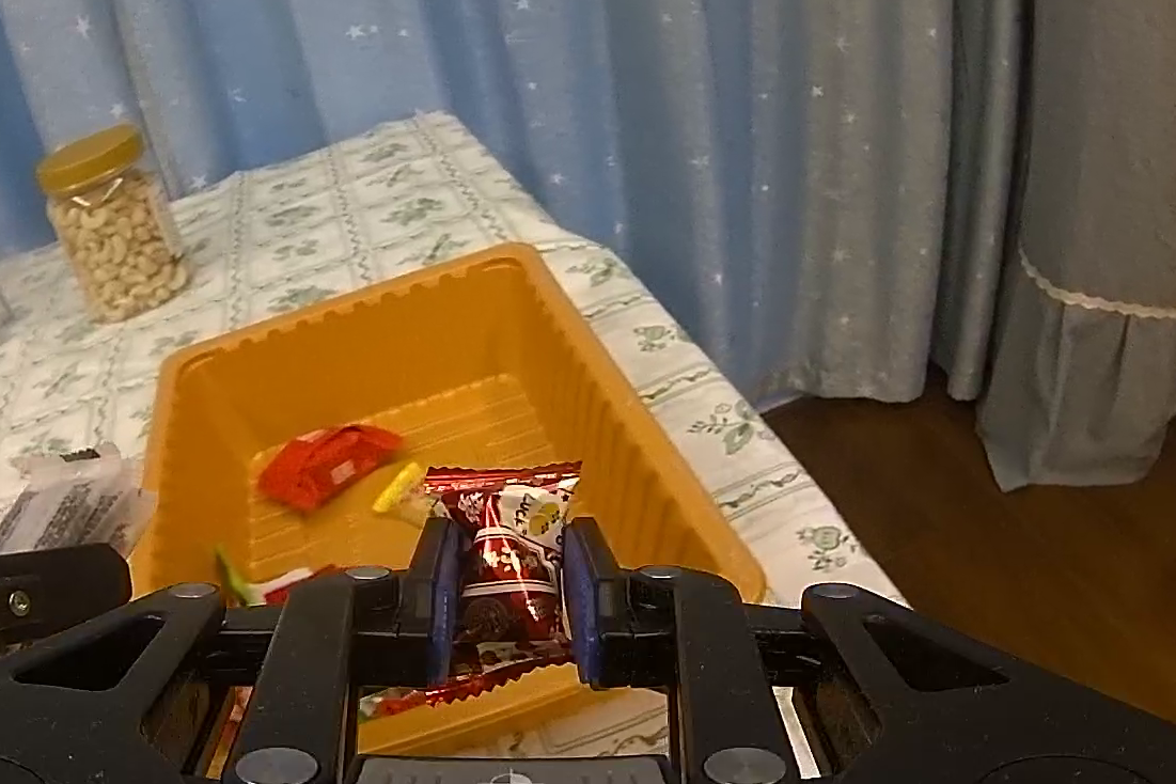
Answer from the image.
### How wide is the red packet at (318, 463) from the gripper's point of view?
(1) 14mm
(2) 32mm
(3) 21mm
2

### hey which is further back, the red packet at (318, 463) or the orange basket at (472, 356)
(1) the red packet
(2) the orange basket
2

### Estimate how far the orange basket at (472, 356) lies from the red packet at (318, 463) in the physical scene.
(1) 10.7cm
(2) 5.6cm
1

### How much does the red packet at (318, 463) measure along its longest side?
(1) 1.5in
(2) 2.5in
2

